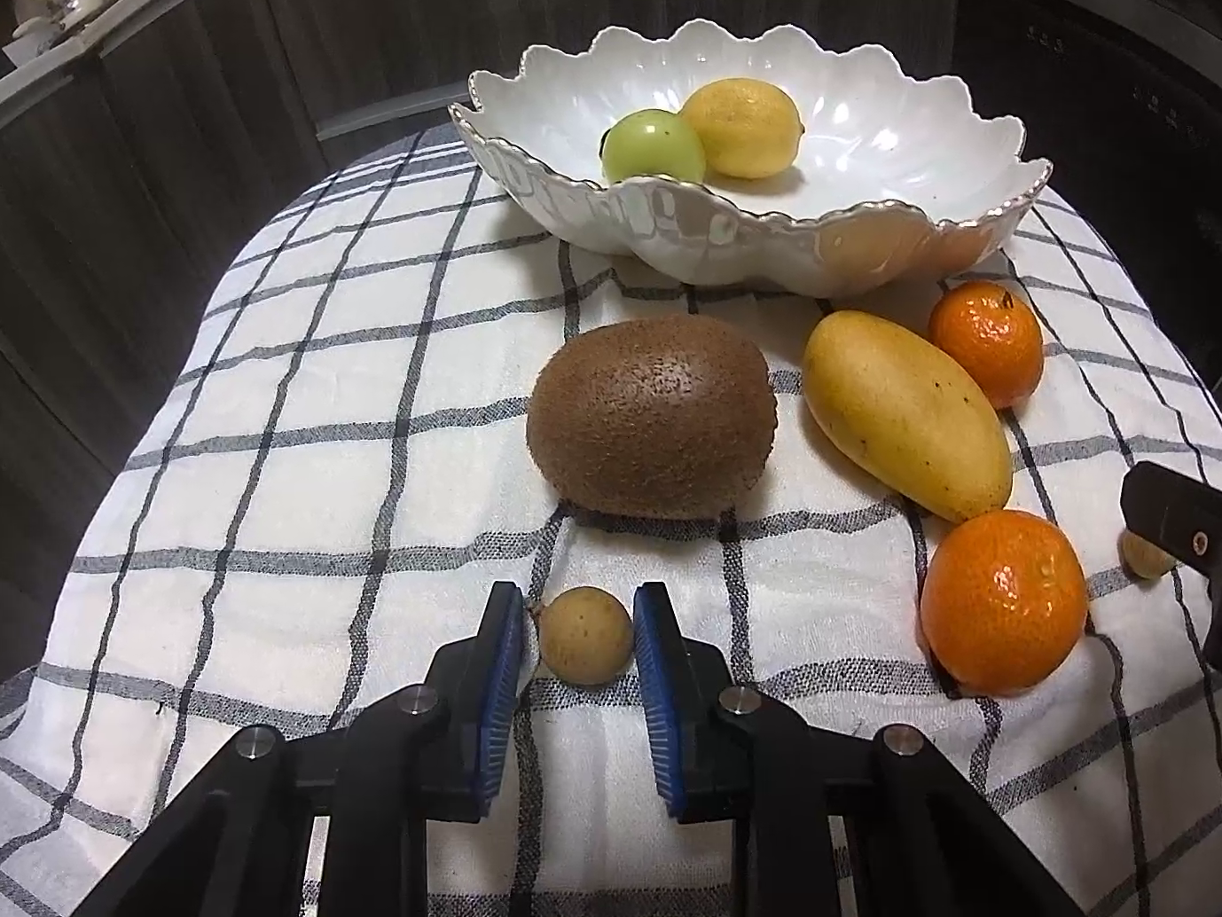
Sliding the camera sideways to get the yellow mango out of the shot quickest, which way should it move, left or right?
left

If the robot kept only the right half of the image, would the part of the white scalloped bowl located at <921, 246> still be visible?
yes

Scanning this photo from top to bottom, which do you reach first, the brown kiwi or the lemon?
the lemon

A vertical line sweeps across the photo from left to right. Which does it reach last, the yellow mango or the brown kiwi?
the yellow mango

In pixel coordinates with the origin at the top-left and y increasing downward, which has the smaller y value: the yellow mango or the lemon?
the lemon

